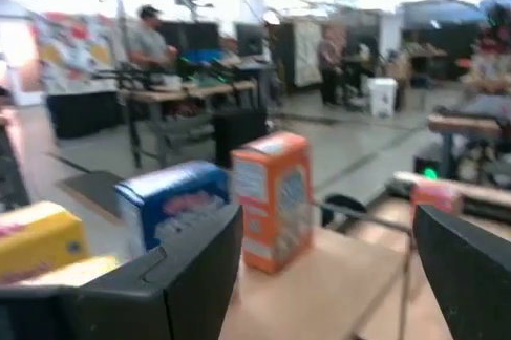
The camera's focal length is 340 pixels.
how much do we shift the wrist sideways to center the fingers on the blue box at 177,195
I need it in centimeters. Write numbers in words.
Left by ten centimetres.
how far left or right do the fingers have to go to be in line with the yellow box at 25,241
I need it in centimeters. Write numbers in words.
Left by sixteen centimetres.
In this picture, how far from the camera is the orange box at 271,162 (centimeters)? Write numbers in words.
Thirty centimetres.
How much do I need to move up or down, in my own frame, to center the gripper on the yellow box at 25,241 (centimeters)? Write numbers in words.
Down by five centimetres.
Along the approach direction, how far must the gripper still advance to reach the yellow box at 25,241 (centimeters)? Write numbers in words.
Five centimetres.
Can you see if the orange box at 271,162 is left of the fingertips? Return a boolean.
True
